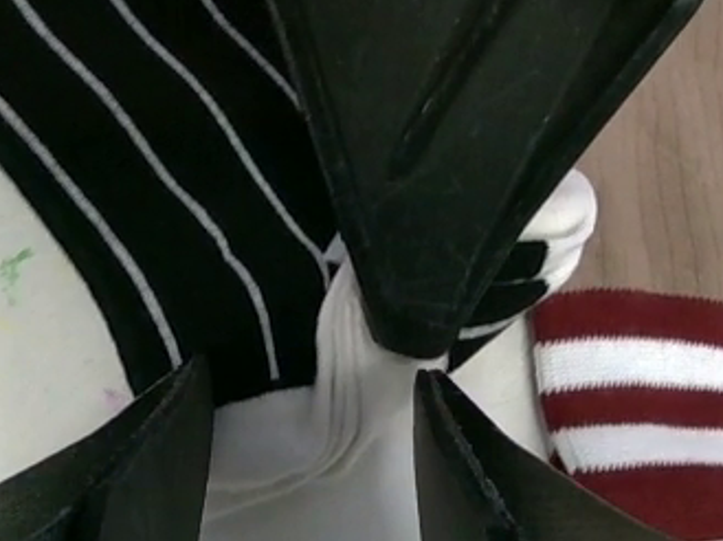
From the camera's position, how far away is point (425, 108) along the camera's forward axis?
0.131 meters

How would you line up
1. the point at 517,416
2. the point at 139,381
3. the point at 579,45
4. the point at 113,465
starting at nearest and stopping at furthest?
the point at 113,465 → the point at 579,45 → the point at 139,381 → the point at 517,416

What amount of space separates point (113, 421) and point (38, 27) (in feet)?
0.292

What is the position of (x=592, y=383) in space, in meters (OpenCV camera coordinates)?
(0.050, 0.025, 0.187)

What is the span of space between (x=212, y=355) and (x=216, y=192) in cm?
3.2

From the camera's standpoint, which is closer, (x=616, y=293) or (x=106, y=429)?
(x=106, y=429)

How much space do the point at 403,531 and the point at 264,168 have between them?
0.077 m

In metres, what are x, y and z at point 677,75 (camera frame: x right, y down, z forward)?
(0.082, -0.050, 0.224)

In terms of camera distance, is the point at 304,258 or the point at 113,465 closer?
the point at 113,465

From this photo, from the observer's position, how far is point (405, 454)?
0.175m

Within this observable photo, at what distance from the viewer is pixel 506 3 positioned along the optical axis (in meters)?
0.124

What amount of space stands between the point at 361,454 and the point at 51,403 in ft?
0.196

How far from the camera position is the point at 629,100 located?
8.53 inches

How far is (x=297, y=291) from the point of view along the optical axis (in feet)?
0.542

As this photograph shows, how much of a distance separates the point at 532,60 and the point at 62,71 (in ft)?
0.296

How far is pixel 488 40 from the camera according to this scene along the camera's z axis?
12.7cm

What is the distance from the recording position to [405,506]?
172 mm

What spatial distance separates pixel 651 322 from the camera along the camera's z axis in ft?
0.648

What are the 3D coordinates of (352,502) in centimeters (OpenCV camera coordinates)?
(-0.2, 4.5, 16.8)

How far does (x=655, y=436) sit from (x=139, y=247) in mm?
115

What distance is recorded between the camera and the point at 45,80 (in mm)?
163

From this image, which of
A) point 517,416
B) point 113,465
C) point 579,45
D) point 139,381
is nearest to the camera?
point 113,465

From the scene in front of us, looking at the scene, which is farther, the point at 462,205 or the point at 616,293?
the point at 616,293
